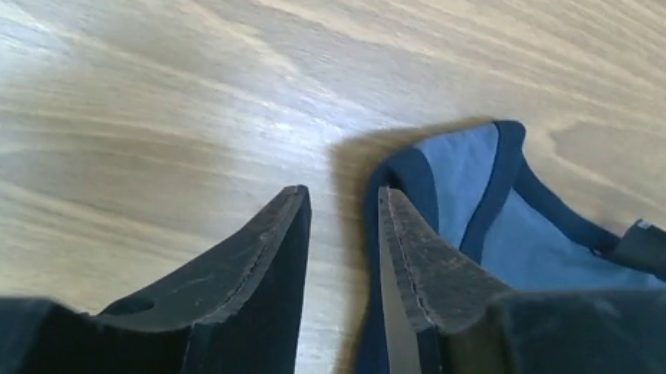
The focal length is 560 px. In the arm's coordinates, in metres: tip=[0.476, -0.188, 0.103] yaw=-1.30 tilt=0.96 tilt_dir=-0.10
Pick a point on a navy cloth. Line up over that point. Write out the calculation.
Navy cloth: at (468, 180)
Going straight down, the gripper lands at: (255, 175)
Offset right in the picture ≈ 0.090 m
Offset up in the picture ≈ -0.005 m
Picture right, in the arm's axes = (cos(yaw), sin(yaw)) = (cos(-1.30), sin(-1.30)) = (0.267, -0.964)
Picture up, in the arm's axes = (-sin(yaw), cos(yaw)) = (0.964, 0.267)
Move = offset right × picture right + offset up × picture up = 0.090 × (0.267, -0.964) + (-0.005) × (0.964, 0.267) = (0.019, -0.088) m
Goal = tip + move = (0.476, -0.188) + (0.019, -0.088) = (0.495, -0.276) m
Distance to move = √(0.019² + (-0.088)²) = 0.090 m
Lined up before moving (within 0.02 m)? 0.090 ≥ 0.02, so no
